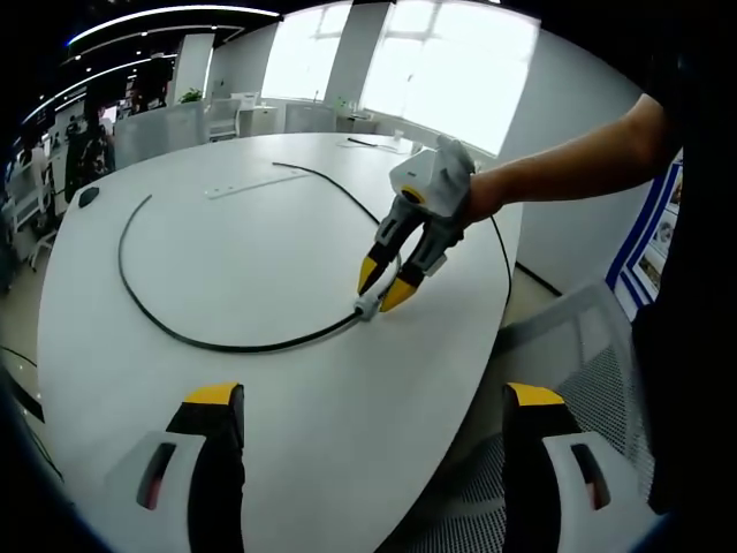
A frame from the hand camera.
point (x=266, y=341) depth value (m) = 0.23
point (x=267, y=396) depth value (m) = 0.19
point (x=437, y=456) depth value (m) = 0.18
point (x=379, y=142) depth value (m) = 1.41
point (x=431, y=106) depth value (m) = 2.16
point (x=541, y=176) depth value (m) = 0.23
